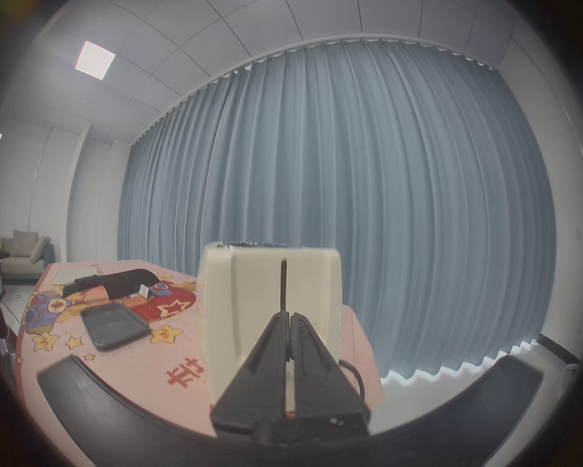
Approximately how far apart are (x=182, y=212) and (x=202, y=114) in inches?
45.08

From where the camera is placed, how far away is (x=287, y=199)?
3.247 ft

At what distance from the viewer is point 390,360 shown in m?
0.73

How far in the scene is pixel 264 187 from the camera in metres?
1.06

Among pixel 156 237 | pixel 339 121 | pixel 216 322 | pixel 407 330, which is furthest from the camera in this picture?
pixel 156 237

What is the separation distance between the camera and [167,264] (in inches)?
56.25

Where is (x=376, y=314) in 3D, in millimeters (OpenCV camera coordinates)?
(497, 471, 785)

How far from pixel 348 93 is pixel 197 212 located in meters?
1.51

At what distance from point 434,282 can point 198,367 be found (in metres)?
1.03

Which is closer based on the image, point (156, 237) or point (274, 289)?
point (274, 289)

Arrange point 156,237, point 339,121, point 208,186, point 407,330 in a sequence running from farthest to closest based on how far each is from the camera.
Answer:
point 156,237
point 208,186
point 339,121
point 407,330

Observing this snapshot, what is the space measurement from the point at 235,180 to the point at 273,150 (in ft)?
1.24

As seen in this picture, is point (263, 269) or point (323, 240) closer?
point (263, 269)

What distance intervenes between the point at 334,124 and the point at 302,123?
0.747ft

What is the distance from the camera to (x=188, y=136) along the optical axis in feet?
4.67

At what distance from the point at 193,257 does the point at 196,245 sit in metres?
0.13

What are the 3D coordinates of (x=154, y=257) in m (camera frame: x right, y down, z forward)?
(-1.682, 0.303, 1.548)

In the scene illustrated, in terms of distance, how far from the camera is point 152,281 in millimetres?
355

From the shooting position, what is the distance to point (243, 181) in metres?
1.15

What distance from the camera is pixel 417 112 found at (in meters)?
0.69

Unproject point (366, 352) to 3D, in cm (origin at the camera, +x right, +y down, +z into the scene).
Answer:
(14.6, 23.4, 24.6)

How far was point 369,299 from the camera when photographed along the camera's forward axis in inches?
31.28

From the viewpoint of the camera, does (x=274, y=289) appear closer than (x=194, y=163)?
Yes
